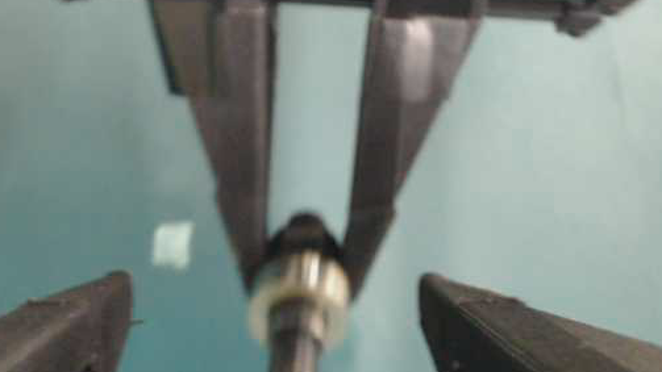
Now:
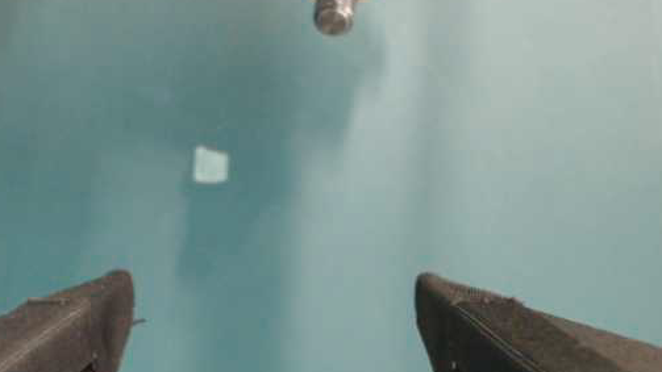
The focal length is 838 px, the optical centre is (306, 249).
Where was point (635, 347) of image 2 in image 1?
on the gripper
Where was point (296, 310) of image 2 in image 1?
out of view
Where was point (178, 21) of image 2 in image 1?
hidden
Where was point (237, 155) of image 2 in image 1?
out of view
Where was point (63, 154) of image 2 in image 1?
out of view
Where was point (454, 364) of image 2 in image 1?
on the gripper
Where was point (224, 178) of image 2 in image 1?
out of view
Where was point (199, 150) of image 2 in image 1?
out of view
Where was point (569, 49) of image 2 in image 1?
hidden
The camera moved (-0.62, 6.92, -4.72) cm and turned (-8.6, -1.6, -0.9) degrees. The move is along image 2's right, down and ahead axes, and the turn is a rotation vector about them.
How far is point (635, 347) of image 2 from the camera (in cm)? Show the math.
In image 1: it moves with the camera, so can't triangulate
Depth by eye ≈ 11.3 cm
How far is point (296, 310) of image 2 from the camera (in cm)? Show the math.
In image 1: out of view, so can't triangulate
Depth by eye ≈ 29.5 cm
